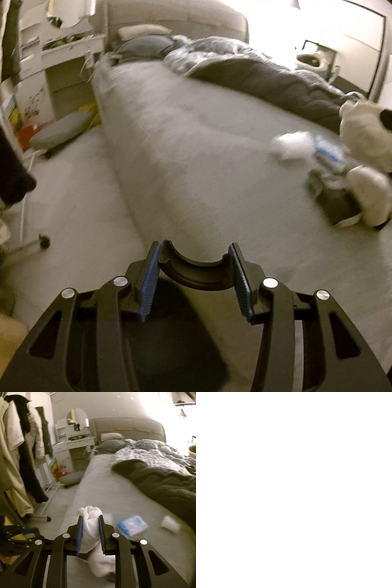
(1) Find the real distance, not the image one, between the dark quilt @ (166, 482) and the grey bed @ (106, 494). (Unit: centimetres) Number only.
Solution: 25.6
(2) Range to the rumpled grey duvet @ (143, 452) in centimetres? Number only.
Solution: 92.0
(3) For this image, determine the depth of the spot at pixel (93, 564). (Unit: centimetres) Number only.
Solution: 11.5
